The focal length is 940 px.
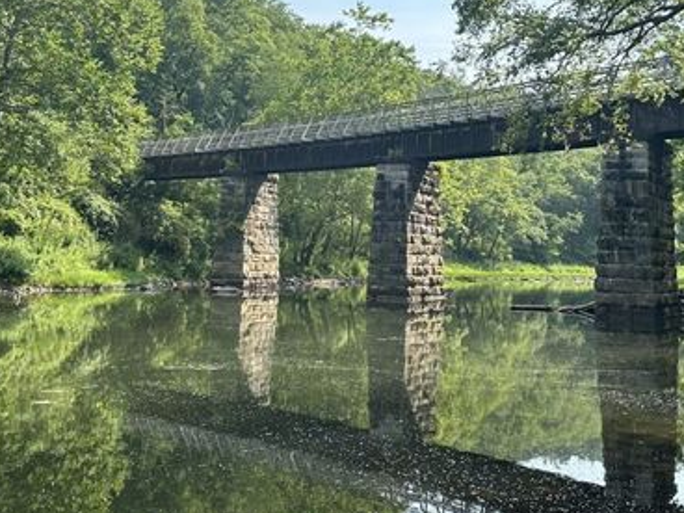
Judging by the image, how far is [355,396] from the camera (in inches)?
679

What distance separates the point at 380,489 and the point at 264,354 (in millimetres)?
13557

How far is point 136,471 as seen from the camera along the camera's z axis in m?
11.1

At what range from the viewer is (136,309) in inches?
1493

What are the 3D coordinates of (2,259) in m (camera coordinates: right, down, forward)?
(-15.11, 0.03, 42.71)

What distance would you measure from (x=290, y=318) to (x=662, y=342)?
45.9 feet

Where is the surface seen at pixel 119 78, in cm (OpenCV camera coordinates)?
(-1101, -883, 4626)

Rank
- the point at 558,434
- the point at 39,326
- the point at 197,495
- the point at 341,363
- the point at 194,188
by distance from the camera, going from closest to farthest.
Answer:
the point at 197,495, the point at 558,434, the point at 341,363, the point at 39,326, the point at 194,188

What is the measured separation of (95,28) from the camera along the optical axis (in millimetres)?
44304

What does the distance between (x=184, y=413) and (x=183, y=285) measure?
42169 millimetres

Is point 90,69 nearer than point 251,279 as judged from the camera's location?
Yes

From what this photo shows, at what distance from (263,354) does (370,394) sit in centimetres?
691

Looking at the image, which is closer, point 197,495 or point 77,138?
point 197,495

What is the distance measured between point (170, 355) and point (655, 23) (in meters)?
13.3

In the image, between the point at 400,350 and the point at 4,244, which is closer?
the point at 400,350

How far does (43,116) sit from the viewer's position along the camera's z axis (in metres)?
42.4

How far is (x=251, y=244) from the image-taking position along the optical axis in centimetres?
5337

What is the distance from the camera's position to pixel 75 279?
4805 cm

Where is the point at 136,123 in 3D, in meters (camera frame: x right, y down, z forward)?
(-11.10, -7.24, 50.74)

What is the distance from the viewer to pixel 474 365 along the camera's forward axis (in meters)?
22.4

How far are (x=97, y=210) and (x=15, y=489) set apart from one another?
45.6m

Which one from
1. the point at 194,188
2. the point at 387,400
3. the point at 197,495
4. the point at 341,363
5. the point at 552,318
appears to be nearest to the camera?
the point at 197,495

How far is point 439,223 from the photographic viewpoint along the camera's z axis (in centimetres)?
4890
